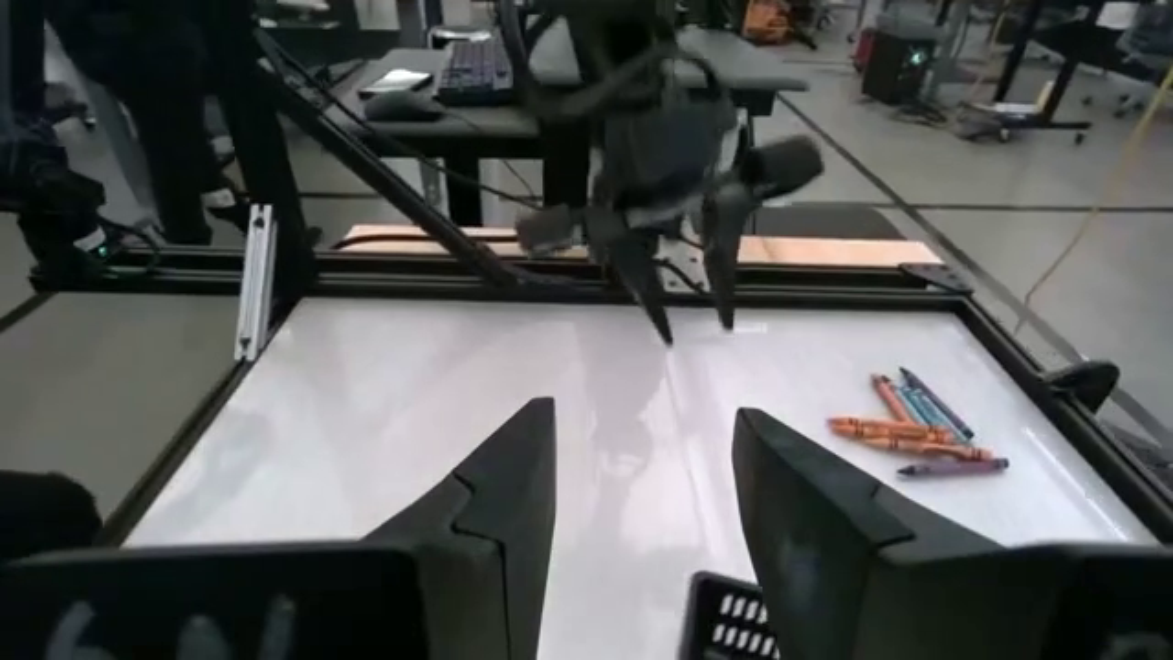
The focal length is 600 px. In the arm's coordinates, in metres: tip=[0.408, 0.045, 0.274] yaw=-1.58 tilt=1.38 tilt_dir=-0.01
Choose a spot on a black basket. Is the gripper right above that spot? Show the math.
Black basket: at (726, 631)
Going straight down, the gripper lands: below the picture
Offset right in the picture: about 0.074 m
Offset up in the picture: about 0.113 m
Picture right, in the arm's axes = (cos(yaw), sin(yaw)) = (cos(-1.58), sin(-1.58)) = (-0.009, -1.000)
Picture up, in the arm's axes = (-sin(yaw), cos(yaw)) = (1.000, -0.009)
Move = offset right * picture right + offset up * picture up = 0.074 * (-0.009, -1.000) + 0.113 * (1.000, -0.009) = (0.112, -0.075) m
Goal = tip + move = (0.408, 0.045) + (0.112, -0.075) = (0.520, -0.030) m
Length of the move = sqrt(0.112^2 + (-0.075)^2) = 0.135 m
Lined up (within 0.02 m)? 0.135 >= 0.02, so no
